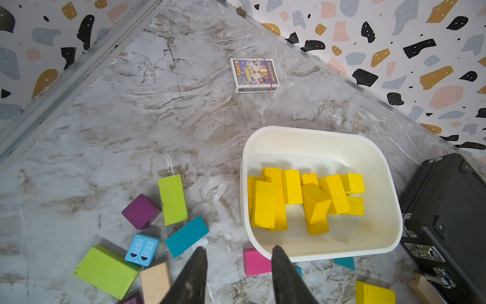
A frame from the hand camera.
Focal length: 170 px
<question>Which direction, as seen by the camera, would carry the small teal cube @ <140, 253> away from the short yellow block @ <353, 185> rather than toward it: left or right?</question>
<answer>Left.</answer>
<question>Moving your eyes downward from the top of the picture, which do you hit first: the small teal cube @ <140, 253> or the short yellow block @ <353, 185>?</question>
<answer>The short yellow block.</answer>
<question>Would choosing the yellow bar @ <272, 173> be an error if the request was for whichever of the yellow bar and the short yellow block @ <353, 185> is further left in the image?</question>
<answer>No.</answer>
<question>Were the photo printed and hung upside down on a wall, which of the short yellow block @ <353, 185> or the small teal cube @ <140, 253> would be seen nearer the ceiling?</question>
<answer>The small teal cube.</answer>
<question>Shifting my gaze from the small teal cube @ <140, 253> to the yellow bar in this shot, do my eyes move left or right?</question>
<answer>Right.</answer>
